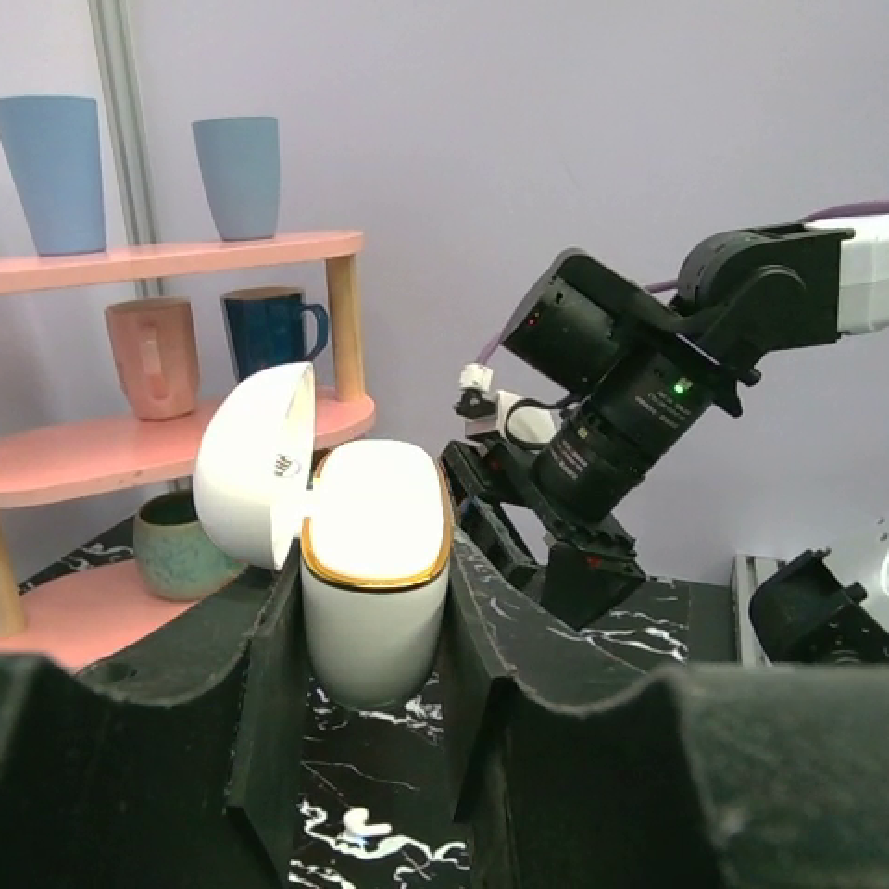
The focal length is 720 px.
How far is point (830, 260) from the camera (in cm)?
33.3
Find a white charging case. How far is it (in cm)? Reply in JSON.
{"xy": [373, 519], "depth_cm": 11.1}
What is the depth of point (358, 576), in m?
0.10
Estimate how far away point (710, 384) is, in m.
0.37
